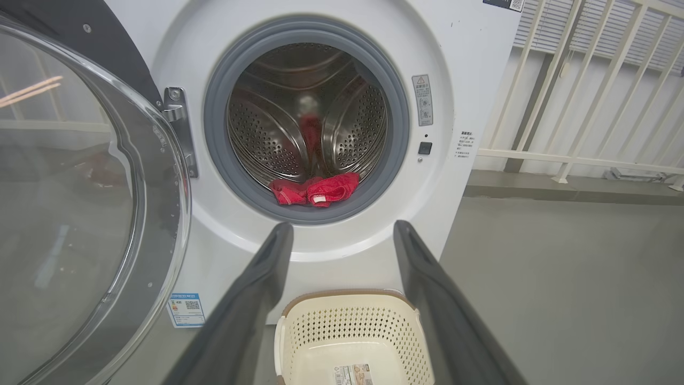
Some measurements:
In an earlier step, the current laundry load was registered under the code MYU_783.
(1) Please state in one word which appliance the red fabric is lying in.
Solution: Washer
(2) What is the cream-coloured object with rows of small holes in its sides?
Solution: A plastic basket
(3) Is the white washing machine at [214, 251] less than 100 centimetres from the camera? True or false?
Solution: true
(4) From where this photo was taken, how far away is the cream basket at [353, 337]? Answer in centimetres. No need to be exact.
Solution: 64 centimetres
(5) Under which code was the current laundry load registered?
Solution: MYU_783
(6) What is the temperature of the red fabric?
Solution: Cannot be determined from the photo
